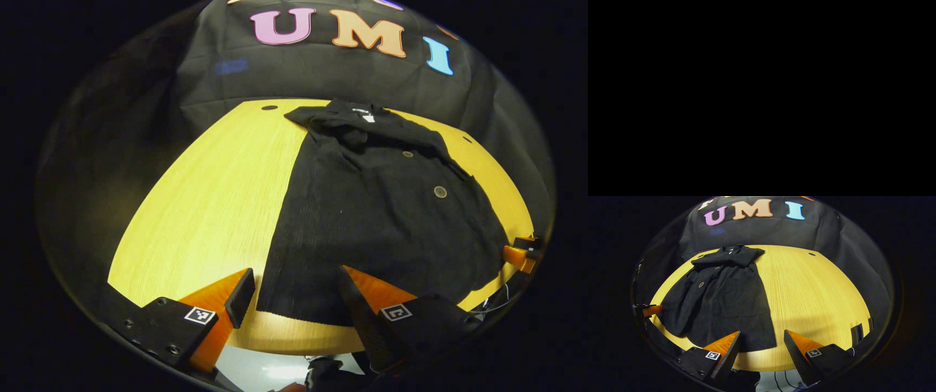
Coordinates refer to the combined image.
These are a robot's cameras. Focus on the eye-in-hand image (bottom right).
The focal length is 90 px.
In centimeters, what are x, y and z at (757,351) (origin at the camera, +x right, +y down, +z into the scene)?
(-0.4, 9.2, 13.0)

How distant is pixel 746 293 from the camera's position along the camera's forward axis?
0.21 m

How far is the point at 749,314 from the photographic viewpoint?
0.17 metres

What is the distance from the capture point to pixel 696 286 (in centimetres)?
20.5

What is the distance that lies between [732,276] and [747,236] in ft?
2.31

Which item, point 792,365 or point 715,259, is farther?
point 715,259

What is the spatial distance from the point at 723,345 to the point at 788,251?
57.9 cm

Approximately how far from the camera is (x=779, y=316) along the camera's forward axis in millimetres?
171

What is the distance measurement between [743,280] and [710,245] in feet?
3.02

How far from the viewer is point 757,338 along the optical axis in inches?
5.67

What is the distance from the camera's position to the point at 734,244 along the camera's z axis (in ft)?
2.28

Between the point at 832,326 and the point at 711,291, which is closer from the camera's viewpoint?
the point at 832,326

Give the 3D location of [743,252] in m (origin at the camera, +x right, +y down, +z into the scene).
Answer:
(-0.066, -0.224, 0.304)

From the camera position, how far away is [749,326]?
0.16 meters

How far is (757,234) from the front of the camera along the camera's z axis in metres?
0.58

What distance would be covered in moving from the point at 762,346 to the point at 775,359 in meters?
0.04
